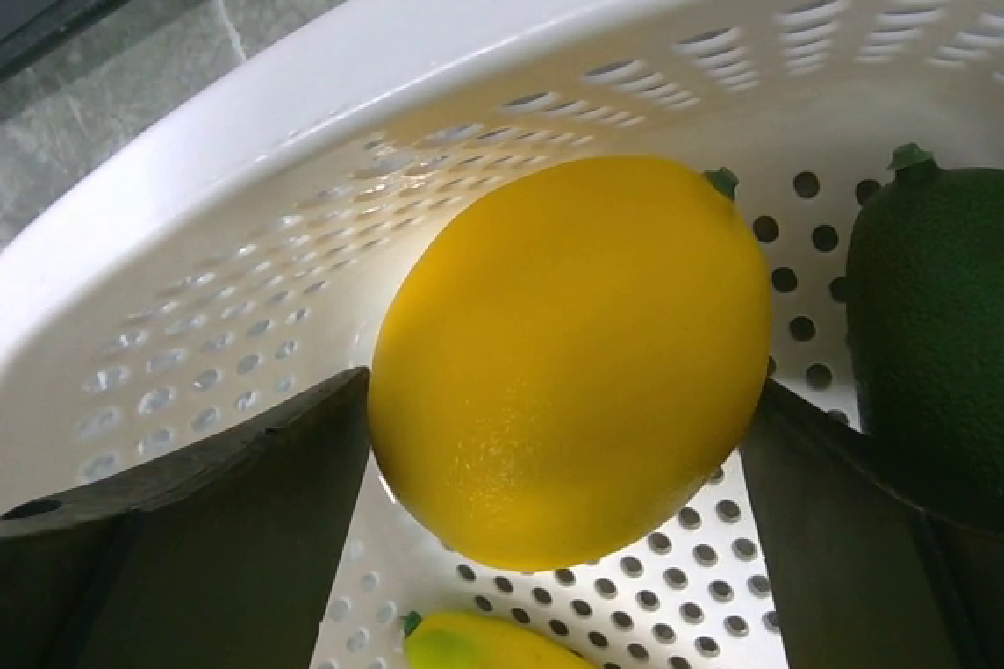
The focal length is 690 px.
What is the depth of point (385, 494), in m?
0.203
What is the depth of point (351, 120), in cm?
7.6
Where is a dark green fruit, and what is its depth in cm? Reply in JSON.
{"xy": [985, 306], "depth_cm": 10.0}
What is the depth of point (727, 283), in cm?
11.5
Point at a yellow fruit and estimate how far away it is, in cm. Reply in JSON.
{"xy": [571, 352], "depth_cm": 10.9}
